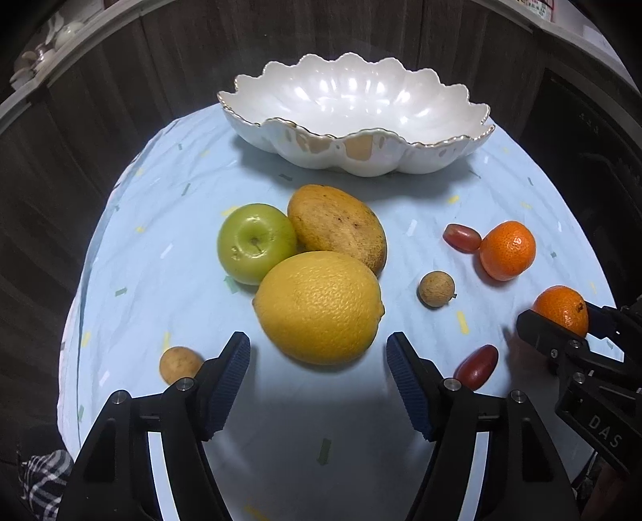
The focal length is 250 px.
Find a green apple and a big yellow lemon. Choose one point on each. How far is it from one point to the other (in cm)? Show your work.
Green apple: at (257, 236), depth ≈ 12.5 cm
Big yellow lemon: at (317, 304), depth ≈ 9.7 cm
Offset in the image plane ≈ 4.4 cm
Depth offset = 12.5 − 9.7 = 2.8 cm
Distance = √(offset in the image plane² + depth offset²) = √(4.4² + 2.8²) = 5.2 cm
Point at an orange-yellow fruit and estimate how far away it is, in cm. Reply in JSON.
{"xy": [506, 252], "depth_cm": 12.1}
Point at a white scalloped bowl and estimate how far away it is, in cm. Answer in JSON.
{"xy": [364, 118], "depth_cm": 25.5}
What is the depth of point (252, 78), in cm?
22.6
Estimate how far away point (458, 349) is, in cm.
12.5
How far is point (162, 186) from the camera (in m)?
0.210
